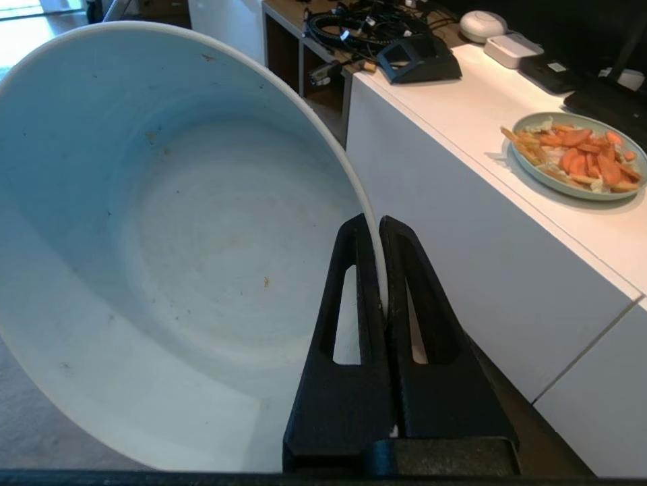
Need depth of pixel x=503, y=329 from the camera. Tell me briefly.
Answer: The z-distance from the camera to pixel x=503, y=329 is 679 mm.
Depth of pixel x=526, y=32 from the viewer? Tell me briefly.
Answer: The camera depth at pixel x=526, y=32 is 884 mm.
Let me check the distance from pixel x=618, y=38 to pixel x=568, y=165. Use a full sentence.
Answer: Measured in 3D, the distance from pixel x=618, y=38 to pixel x=568, y=165 is 347 mm.
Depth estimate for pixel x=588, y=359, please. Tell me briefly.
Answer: The z-distance from the camera to pixel x=588, y=359 is 548 mm.
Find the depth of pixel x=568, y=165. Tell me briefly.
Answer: The photo places pixel x=568, y=165 at a depth of 583 mm.
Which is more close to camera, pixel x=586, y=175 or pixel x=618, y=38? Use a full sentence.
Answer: In the depth comparison of pixel x=586, y=175 and pixel x=618, y=38, the closer one is pixel x=586, y=175.
